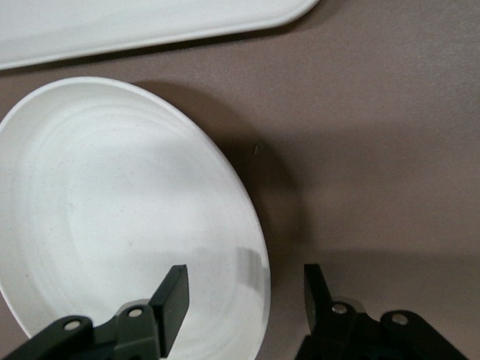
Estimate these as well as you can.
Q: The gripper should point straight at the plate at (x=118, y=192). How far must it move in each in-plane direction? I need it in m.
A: Left: 0.080 m, up: 0.038 m.
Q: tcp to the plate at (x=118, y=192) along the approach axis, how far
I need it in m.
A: Approximately 0.037 m.
